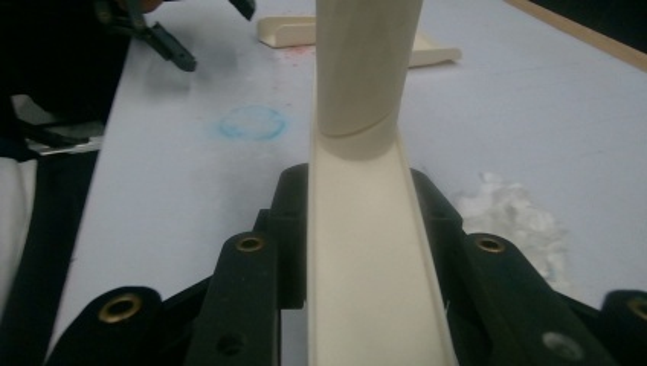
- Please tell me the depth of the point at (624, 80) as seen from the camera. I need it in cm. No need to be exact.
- Maybe 32 cm.
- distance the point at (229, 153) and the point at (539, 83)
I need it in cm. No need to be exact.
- Roughly 29 cm.
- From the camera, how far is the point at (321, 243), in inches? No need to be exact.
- Somewhere near 3 in.
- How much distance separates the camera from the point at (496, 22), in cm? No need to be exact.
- Roughly 42 cm from the viewpoint.
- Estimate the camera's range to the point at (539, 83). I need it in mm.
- Maybe 308 mm.
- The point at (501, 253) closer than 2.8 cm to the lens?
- No.
